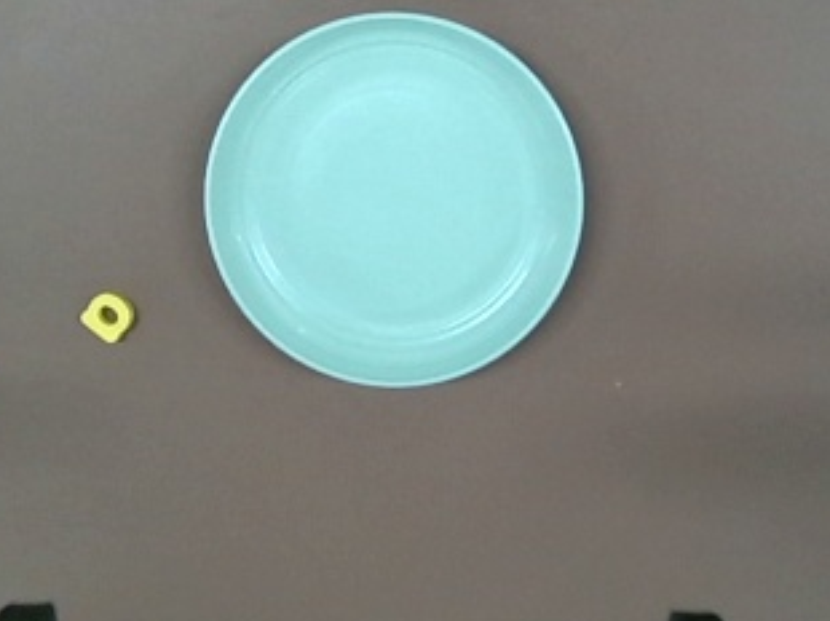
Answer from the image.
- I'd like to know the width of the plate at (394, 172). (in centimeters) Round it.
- 20 cm
